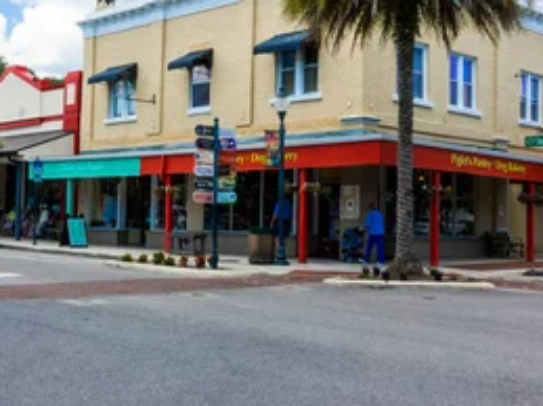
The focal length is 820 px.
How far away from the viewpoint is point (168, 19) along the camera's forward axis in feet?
91.1

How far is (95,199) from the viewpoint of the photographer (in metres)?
30.9

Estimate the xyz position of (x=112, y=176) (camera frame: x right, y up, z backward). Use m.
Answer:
(-5.63, 0.93, -28.41)

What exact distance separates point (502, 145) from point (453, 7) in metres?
9.70

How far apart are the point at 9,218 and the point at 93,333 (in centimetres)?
2519

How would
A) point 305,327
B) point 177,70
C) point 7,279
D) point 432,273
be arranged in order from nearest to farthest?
point 305,327, point 7,279, point 432,273, point 177,70

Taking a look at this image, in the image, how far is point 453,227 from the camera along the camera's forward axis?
84.9ft

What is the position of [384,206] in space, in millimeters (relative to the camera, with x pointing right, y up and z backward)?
(3175, -81, -23494)

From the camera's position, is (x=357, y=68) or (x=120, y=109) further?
(x=120, y=109)

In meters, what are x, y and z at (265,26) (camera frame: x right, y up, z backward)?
(-0.21, 5.36, -24.69)

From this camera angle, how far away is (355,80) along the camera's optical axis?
22446 millimetres

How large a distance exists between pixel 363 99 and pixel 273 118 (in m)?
3.19

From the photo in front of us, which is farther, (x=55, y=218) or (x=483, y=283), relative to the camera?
(x=55, y=218)

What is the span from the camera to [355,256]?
2275cm

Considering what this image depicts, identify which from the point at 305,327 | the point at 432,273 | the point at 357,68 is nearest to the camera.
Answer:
the point at 305,327

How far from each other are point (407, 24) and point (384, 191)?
6587mm

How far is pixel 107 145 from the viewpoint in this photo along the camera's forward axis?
29.4 m

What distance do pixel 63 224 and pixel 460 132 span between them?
13.2 m

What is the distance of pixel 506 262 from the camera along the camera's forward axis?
24.7m

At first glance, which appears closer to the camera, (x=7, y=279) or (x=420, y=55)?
(x=7, y=279)

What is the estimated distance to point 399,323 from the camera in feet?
35.7

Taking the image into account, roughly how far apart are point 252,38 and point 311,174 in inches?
180

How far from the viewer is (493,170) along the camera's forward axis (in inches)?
934
